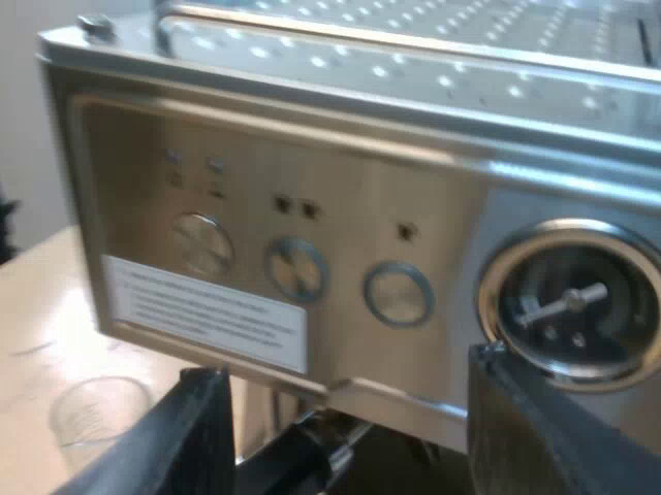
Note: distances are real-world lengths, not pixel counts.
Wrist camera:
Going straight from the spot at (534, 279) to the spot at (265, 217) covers 73 millimeters.
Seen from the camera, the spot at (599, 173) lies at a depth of 140 millimeters.
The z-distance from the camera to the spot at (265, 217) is 174 millimeters.
